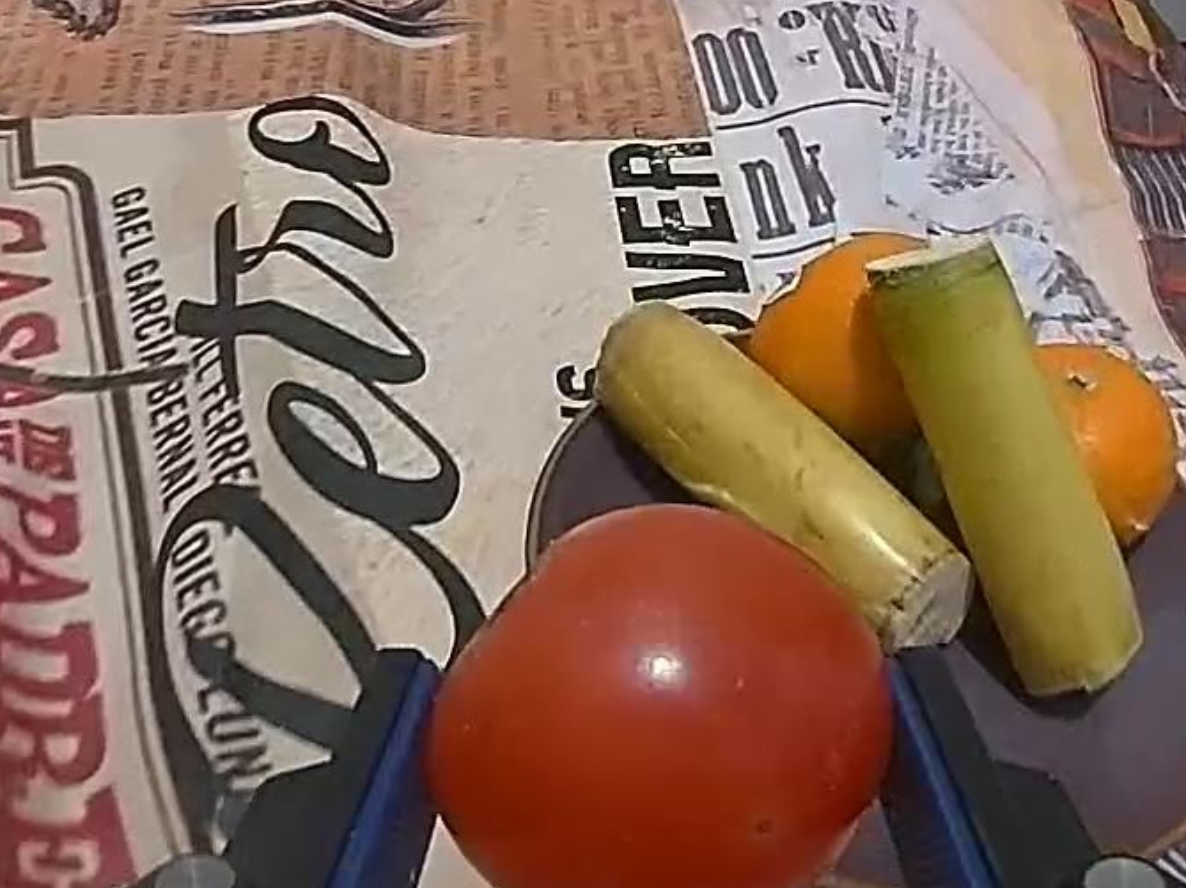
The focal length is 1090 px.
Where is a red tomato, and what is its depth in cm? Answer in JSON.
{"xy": [658, 745], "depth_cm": 9.5}
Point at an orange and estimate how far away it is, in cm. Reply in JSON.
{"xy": [1121, 426], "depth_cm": 27.7}
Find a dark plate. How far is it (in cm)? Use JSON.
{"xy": [1140, 754], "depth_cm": 24.3}
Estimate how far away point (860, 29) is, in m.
0.471
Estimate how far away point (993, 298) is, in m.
0.246
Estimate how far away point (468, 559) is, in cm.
28.1
